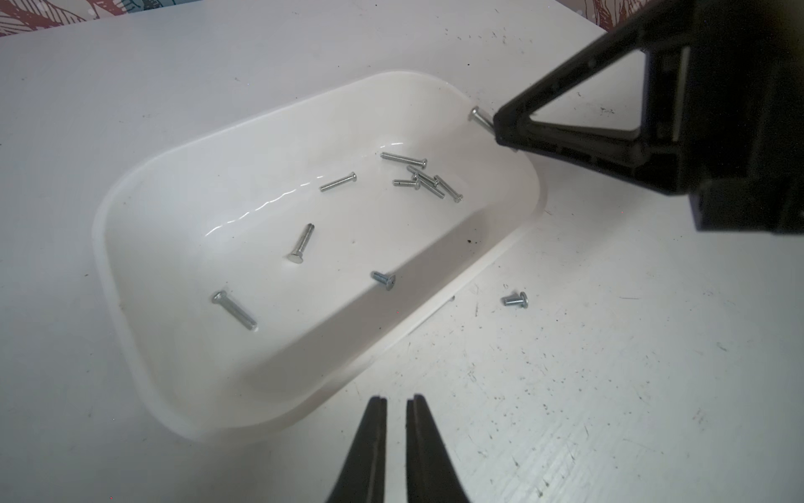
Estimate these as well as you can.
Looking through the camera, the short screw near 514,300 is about 21.7 cm away.
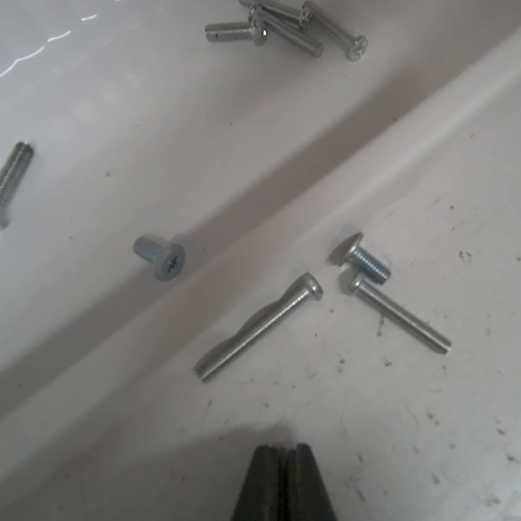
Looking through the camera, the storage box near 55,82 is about 14.5 cm away.
